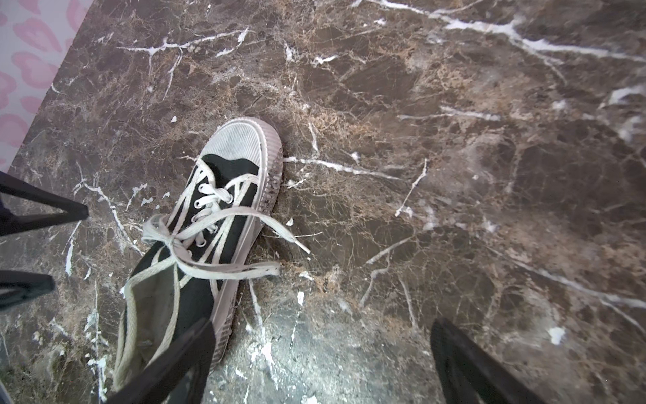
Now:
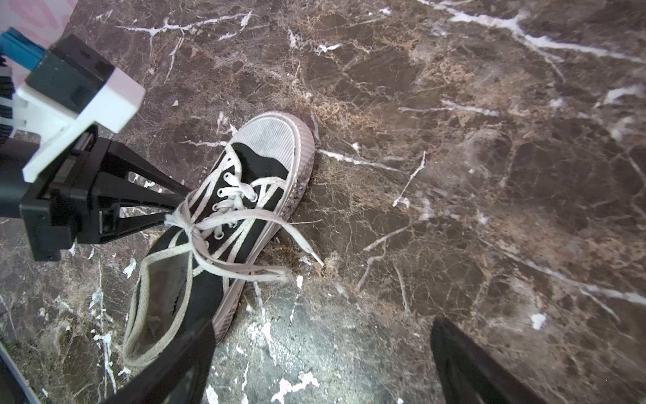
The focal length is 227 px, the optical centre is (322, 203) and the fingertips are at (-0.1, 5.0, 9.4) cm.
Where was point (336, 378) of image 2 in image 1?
[342, 402]
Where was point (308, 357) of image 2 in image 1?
[311, 379]
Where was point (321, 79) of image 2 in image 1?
[318, 90]
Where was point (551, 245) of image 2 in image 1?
[564, 253]
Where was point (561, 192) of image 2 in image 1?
[571, 196]
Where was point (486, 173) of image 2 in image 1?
[490, 179]
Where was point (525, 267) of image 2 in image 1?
[538, 277]
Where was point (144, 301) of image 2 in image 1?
[132, 325]
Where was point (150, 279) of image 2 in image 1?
[136, 303]
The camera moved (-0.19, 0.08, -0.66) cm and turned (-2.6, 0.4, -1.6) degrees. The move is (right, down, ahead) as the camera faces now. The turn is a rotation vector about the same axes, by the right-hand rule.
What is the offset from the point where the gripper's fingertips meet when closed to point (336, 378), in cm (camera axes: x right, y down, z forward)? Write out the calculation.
Match in image 1: (342, 402)
Lens distortion: small
With the camera's turn undone = (342, 402) rotated by (2.6, -0.4, 1.6) degrees = (334, 385)
Shift in y = 385 - 378 = 7 px, too small to triangulate
Estimated depth ≈ 19.9 cm
Right of the camera ≈ 1.3 cm
Down from the camera ≈ 14.4 cm
From the fingertips = (right, down, depth) - fingertips = (1.3, 14.4, 19.9) - (-0.1, 5.0, 9.4) = (1.4, 9.4, 10.5) cm
Between the fingers? no
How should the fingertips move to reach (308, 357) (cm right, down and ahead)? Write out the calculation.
Match in image 1: (311, 379)
Lens distortion: small
With the camera's turn undone = (311, 379) rotated by (2.6, -0.4, 1.6) degrees = (305, 363)
Shift in y = 363 - 357 = 6 px, too small to triangulate
Estimated depth ≈ 20.9 cm
Right of the camera ≈ -1.3 cm
Down from the camera ≈ 13.3 cm
From the fingertips = (right, down, depth) - fingertips = (-1.3, 13.3, 20.9) - (-0.1, 5.0, 9.4) = (-1.2, 8.3, 11.5) cm
Between the fingers? no
